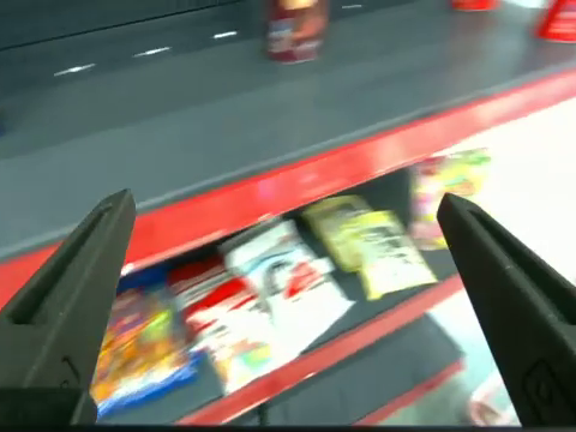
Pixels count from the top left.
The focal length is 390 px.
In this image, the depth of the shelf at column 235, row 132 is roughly 40 centimeters.
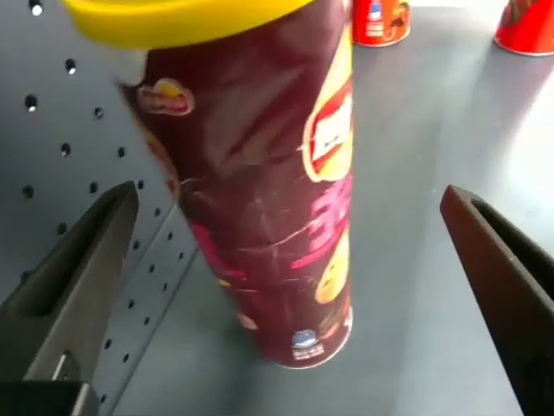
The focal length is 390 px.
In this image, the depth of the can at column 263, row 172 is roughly 11 centimeters.
